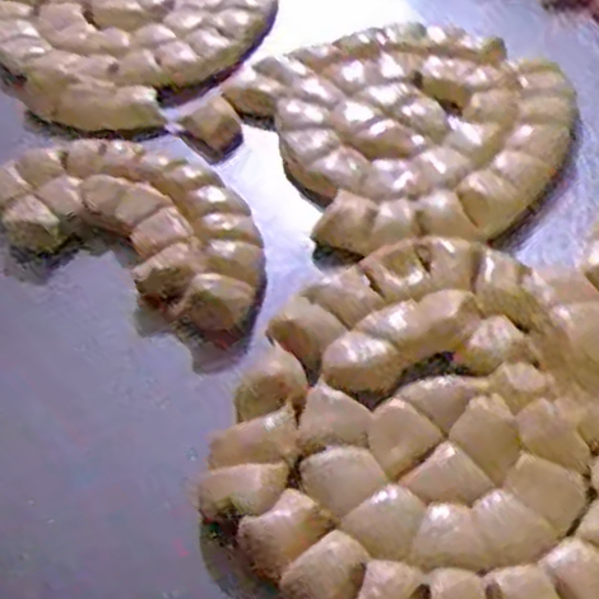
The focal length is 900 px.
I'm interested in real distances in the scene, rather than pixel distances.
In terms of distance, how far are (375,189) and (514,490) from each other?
28.3 centimetres

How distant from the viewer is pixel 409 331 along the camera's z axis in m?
0.601

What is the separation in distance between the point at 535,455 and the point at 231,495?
18.3cm

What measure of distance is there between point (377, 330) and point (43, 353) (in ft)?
0.814

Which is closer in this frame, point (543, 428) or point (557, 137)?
point (543, 428)

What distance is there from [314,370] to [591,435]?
18.4 centimetres

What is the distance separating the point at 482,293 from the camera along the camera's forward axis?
1.999 feet

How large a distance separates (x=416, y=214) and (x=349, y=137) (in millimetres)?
114

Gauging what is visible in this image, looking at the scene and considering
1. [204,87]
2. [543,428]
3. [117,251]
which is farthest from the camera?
[204,87]

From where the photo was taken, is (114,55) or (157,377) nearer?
(157,377)

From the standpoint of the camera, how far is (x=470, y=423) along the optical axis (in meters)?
0.541

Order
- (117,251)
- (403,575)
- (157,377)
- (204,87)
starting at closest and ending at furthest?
(403,575) → (157,377) → (117,251) → (204,87)

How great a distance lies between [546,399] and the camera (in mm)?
543

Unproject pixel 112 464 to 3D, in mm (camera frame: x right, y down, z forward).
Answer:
(-125, 111, 606)

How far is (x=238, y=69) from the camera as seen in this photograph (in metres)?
0.851

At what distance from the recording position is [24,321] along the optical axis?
27.21 inches

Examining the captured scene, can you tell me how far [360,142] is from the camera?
0.757 meters

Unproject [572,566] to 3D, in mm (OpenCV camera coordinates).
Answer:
(148, 144, 470)

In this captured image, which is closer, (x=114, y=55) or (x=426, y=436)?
(x=426, y=436)

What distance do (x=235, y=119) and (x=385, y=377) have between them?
34.0cm

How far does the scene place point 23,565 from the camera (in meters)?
0.565

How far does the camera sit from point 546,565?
1.547ft

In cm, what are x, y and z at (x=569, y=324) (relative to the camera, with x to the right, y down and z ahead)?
(17.5, 1.6, 57.4)
